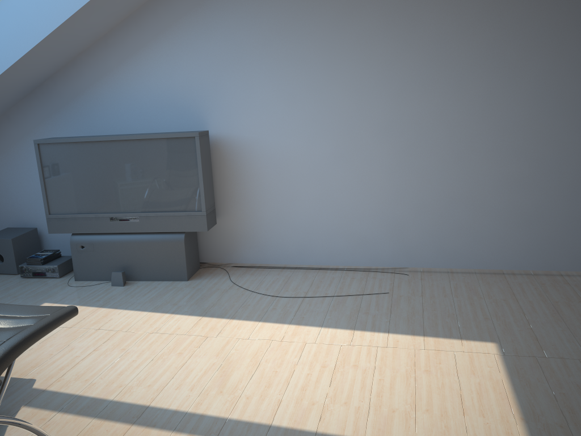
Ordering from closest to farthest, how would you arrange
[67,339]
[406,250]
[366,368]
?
[366,368] < [67,339] < [406,250]

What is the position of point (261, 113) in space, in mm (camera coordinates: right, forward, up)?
(-280, 4908, 1016)

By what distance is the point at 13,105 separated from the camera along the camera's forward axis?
5499 millimetres

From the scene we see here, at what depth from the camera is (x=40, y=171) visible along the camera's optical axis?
4.99m

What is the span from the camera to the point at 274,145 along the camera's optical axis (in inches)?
195

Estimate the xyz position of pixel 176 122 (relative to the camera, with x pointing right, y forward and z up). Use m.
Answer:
(-1.16, 5.13, 0.98)

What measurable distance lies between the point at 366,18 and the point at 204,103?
1.74 m

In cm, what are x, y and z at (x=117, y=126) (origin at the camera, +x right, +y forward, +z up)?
(-182, 529, 96)

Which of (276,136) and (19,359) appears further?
(276,136)

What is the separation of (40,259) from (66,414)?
2.83 meters

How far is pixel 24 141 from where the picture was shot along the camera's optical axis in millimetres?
5601

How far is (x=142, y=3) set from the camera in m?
4.90

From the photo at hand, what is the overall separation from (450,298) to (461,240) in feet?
2.48

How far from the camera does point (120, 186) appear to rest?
4.92m

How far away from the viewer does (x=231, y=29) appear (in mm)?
4791

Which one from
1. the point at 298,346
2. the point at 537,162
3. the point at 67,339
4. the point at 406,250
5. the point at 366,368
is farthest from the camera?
the point at 406,250

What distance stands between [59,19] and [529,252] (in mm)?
4717

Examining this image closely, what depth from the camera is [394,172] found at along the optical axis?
474 cm

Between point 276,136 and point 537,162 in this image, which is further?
point 276,136

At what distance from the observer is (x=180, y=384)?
10.2ft

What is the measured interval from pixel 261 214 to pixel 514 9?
2910mm

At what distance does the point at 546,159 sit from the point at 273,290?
2.68 m

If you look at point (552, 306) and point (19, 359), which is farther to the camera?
point (552, 306)
